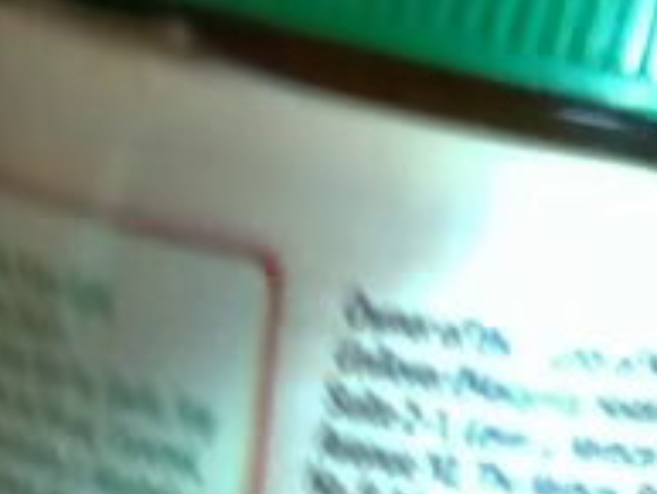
distance from camera to the spot at [624, 25] in mm? A rough figure will do. Don't use digits.
Answer: fifty-six millimetres
From this vantage point, how far off is the spot at [274, 461] in mm? A rough figure will do. Don't use digits.
Answer: sixty-one millimetres
What's the 3D distance the spot at [171, 328] to the spot at [624, 25] in mm? A rough figure will do. Don't use digits.
Answer: twenty-nine millimetres
Quick one: depth of the spot at [171, 328] in mm? A rough figure will do. Don't use digits.
Answer: sixty-one millimetres
Estimate the distance from the camera to the spot at [491, 403]. I need it in mm. A rough figure will do. Don't use digits.
Answer: sixty millimetres
distance camera the spot at [79, 342]
I need it in mm. A rough figure will do. Don't use digits.
Answer: sixty-three millimetres
Distance of the spot at [79, 342] relative to the spot at [137, 376] in mm? A rough figure will do. Don't use digits.
Answer: four millimetres
